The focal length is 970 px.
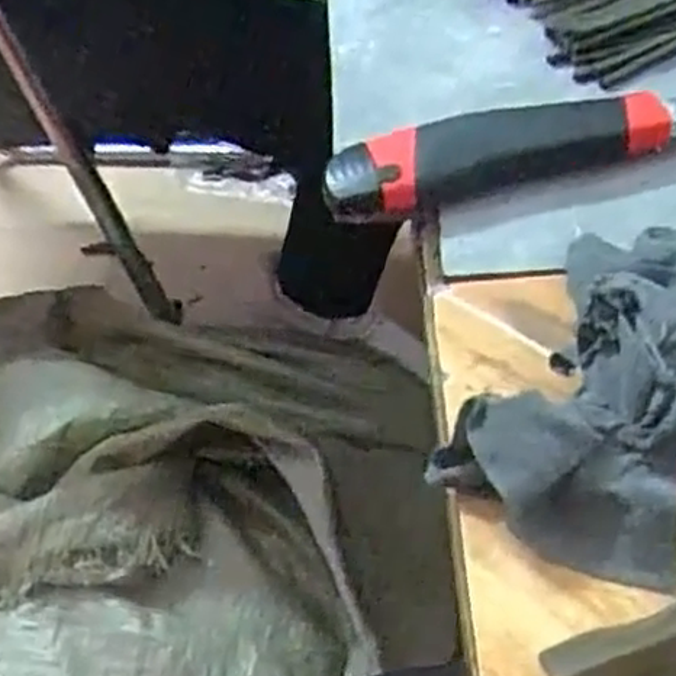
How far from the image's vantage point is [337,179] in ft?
1.275

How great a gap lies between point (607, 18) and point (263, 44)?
0.405 m

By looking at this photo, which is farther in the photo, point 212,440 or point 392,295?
point 392,295

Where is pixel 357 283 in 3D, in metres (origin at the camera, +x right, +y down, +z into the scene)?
(0.022, -0.060, 1.085)

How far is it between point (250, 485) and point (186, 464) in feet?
0.197

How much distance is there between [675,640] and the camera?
0.253 metres

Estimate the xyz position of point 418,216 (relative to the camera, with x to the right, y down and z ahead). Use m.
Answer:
(0.032, -0.048, 0.387)

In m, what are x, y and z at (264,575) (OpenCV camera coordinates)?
(-0.063, 0.205, 0.835)

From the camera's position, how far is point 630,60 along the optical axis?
0.443 meters

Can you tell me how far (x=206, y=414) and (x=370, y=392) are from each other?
0.177 metres

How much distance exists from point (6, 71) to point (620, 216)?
0.614m

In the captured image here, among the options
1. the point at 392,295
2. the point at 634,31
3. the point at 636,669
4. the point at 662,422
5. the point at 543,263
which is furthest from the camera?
the point at 392,295

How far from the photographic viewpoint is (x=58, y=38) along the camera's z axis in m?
0.850

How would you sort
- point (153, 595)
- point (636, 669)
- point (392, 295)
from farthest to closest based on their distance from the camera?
point (392, 295) > point (153, 595) > point (636, 669)

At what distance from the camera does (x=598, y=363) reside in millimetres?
300

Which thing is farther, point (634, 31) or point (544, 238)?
point (634, 31)

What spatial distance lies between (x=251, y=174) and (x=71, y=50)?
0.532 m

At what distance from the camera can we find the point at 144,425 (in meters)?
0.869

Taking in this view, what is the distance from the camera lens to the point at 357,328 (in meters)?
1.107

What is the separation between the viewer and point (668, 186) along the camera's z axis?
38.6cm

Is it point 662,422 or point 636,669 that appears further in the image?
point 662,422

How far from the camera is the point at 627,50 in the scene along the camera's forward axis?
1.458ft

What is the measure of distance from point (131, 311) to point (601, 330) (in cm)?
80.0
